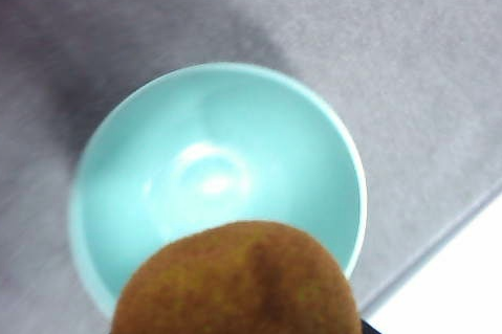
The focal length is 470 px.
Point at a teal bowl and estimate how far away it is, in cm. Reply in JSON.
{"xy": [217, 143], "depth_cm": 24.3}
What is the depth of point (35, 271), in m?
0.246
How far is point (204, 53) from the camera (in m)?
0.238
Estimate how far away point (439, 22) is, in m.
0.253
